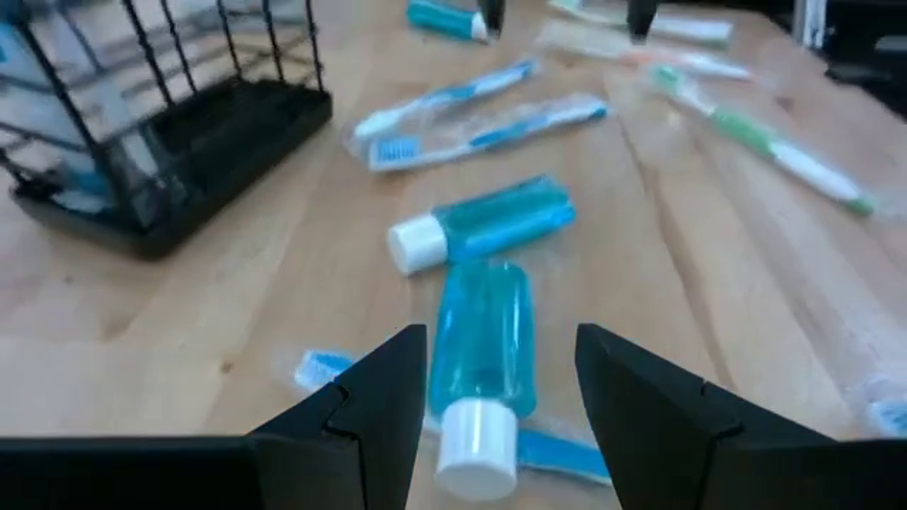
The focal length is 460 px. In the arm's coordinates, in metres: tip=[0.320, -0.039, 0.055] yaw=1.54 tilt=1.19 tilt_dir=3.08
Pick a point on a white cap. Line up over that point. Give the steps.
White cap: pixel (476, 459)
Going straight down, the gripper lands at: (481, 421)
Error right in the image ≈ -0.002 m
Error up in the image ≈ -0.013 m
Image right, in the arm's axes = (cos(yaw), sin(yaw)) = (cos(1.54), sin(1.54)) = (0.031, 1.000)
Image up, in the arm's axes = (-sin(yaw), cos(yaw)) = (-1.000, 0.031)
Move = error right × image right + error up × image up = -0.002 × (0.031, 1.000) + (-0.013) × (-1.000, 0.031) = (0.013, -0.002) m
New position = tip + move = (0.320, -0.039) + (0.013, -0.002) = (0.333, -0.041) m
Length of the move = √(0.013² + (-0.002)²) = 0.013 m
Lined up already (within 0.02 m)? 0.013 < 0.02, so yes
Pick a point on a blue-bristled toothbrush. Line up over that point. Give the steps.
Blue-bristled toothbrush: pixel (398, 153)
Going straight down, the gripper lands at: (481, 421)
Error right in the image ≈ -0.040 m
Error up in the image ≈ 0.167 m
Image right, in the arm's axes = (cos(yaw), sin(yaw)) = (cos(1.54), sin(1.54)) = (0.031, 1.000)
Image up, in the arm's axes = (-sin(yaw), cos(yaw)) = (-1.000, 0.031)
Move = error right × image right + error up × image up = -0.040 × (0.031, 1.000) + 0.167 × (-1.000, 0.031) = (-0.168, -0.035) m
New position = tip + move = (0.320, -0.039) + (-0.168, -0.035) = (0.152, -0.074) m
Length of the move = √((-0.168)² + (-0.035)²) = 0.172 m
Lined up already (within 0.02 m)? 0.172 ≥ 0.02, so no
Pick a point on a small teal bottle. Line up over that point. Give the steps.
Small teal bottle: pixel (476, 227)
Going straight down, the gripper lands at: (481, 421)
Error right in the image ≈ 0.002 m
Error up in the image ≈ 0.097 m
Image right, in the arm's axes = (cos(yaw), sin(yaw)) = (cos(1.54), sin(1.54)) = (0.031, 1.000)
Image up, in the arm's axes = (-sin(yaw), cos(yaw)) = (-1.000, 0.031)
Move = error right × image right + error up × image up = 0.002 × (0.031, 1.000) + 0.097 × (-1.000, 0.031) = (-0.097, 0.005) m
New position = tip + move = (0.320, -0.039) + (-0.097, 0.005) = (0.223, -0.034) m
Length of the move = √((-0.097)² + 0.005²) = 0.097 m
Lined up already (within 0.02 m)? 0.097 ≥ 0.02, so no
